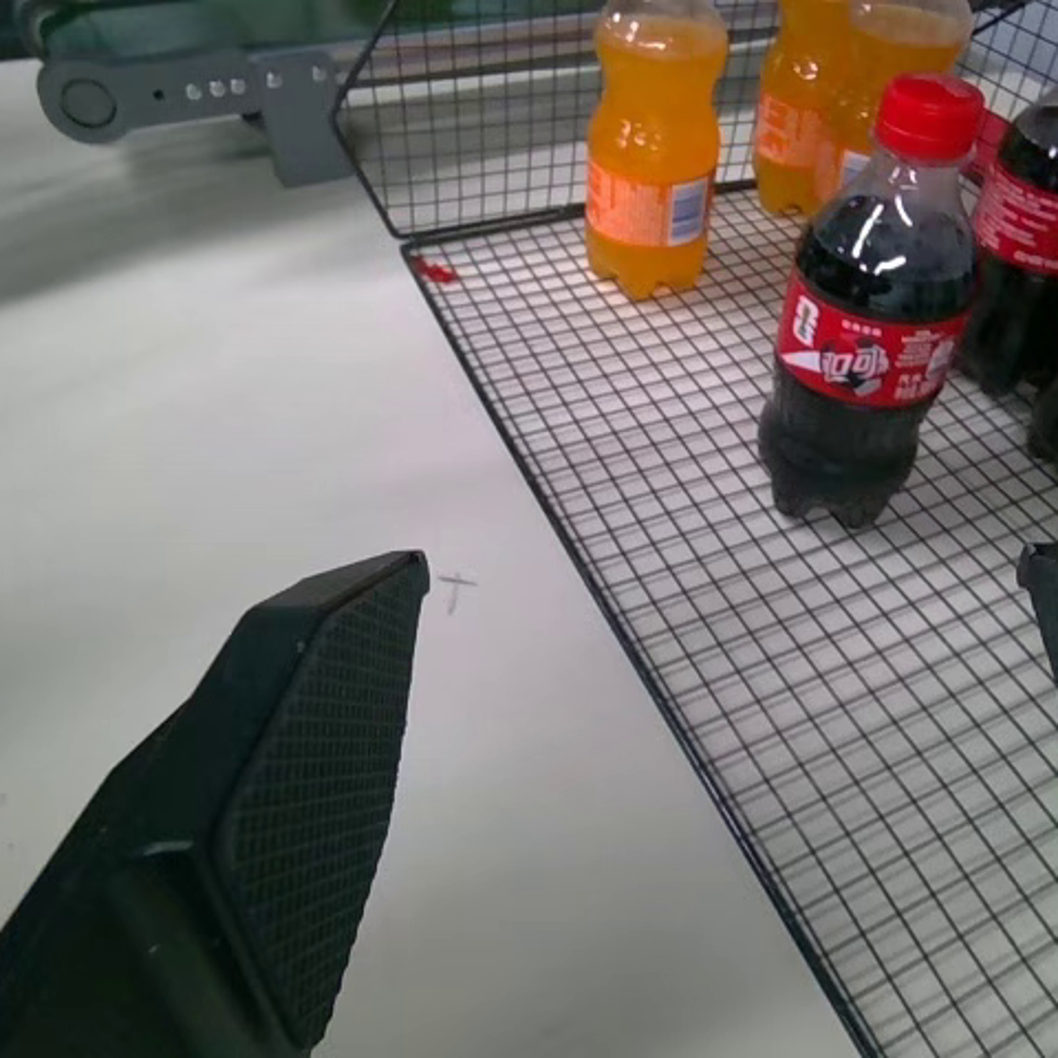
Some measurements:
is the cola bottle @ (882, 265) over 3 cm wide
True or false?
true
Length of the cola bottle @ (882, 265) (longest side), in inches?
6.0 in
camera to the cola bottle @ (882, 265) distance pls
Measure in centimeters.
27.0 cm
